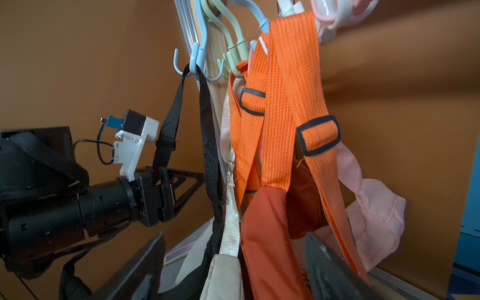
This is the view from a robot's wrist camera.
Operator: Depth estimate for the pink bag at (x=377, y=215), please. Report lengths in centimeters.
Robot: Approximately 24.4 centimeters.
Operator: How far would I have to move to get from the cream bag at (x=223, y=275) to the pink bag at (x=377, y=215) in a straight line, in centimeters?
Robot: Approximately 24.3 centimeters.
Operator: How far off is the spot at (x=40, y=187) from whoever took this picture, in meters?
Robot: Approximately 0.162 meters.
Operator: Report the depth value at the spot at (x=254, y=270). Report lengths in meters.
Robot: Approximately 0.232 meters.
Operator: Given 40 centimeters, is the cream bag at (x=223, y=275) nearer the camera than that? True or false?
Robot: True.
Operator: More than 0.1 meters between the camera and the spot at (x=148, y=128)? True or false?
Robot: True.
